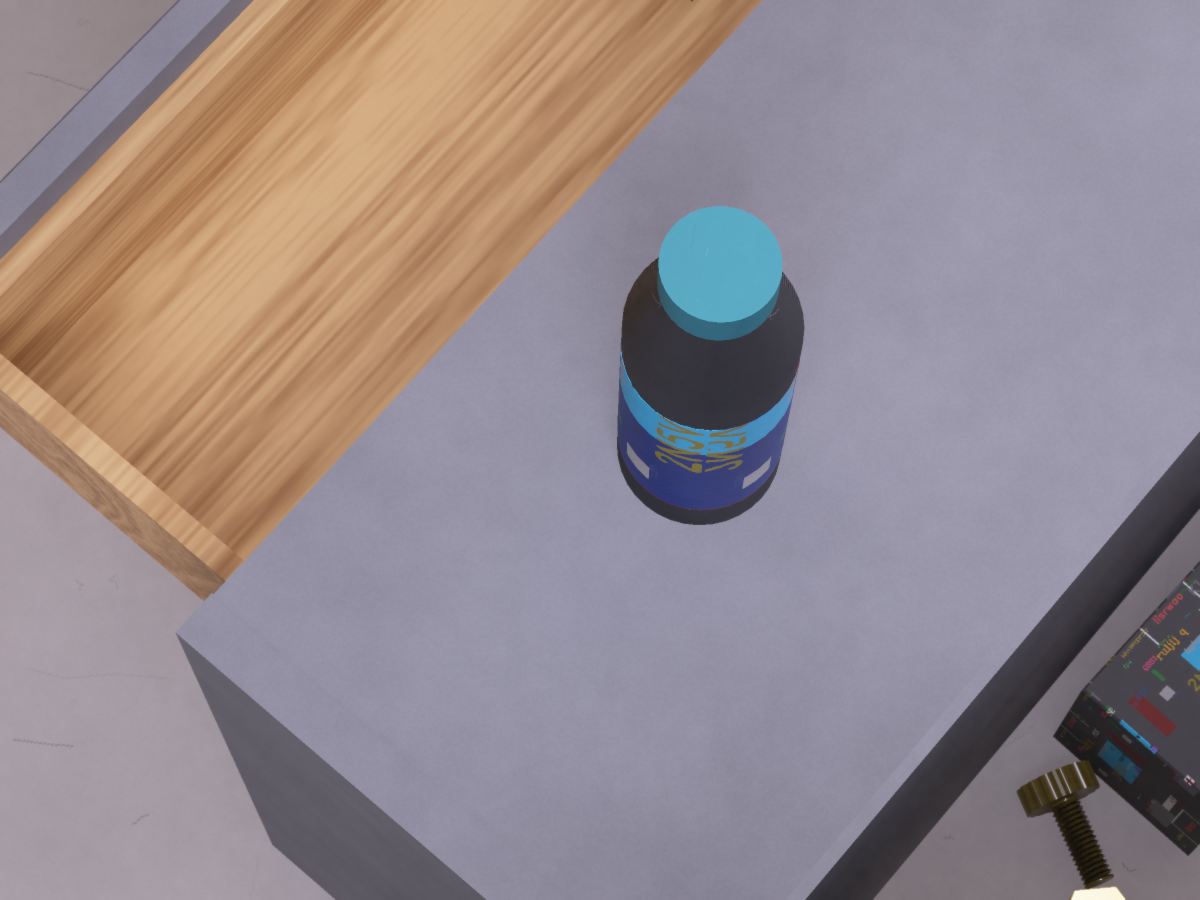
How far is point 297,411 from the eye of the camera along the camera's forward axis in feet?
3.43

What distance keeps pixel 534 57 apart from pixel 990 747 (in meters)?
0.30

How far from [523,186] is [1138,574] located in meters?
0.29

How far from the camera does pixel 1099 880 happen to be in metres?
1.20

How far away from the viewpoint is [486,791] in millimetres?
911

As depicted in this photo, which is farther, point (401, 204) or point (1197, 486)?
point (1197, 486)

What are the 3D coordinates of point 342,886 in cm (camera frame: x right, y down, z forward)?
(-8.9, 15.2, 115.6)

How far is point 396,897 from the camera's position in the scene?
1.06 meters

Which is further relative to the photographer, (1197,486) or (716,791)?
(1197,486)

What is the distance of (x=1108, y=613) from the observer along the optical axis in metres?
1.23

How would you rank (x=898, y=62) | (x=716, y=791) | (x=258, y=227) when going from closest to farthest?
(x=716, y=791), (x=898, y=62), (x=258, y=227)

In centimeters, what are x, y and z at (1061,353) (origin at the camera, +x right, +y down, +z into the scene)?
(13.2, -2.8, 95.1)

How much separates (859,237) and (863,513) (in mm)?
83

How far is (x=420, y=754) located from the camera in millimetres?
914

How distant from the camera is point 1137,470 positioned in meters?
0.94

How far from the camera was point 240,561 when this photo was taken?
0.96 m

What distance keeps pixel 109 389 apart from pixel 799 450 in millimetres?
236

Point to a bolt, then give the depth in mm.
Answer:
(1069, 815), 1207 mm
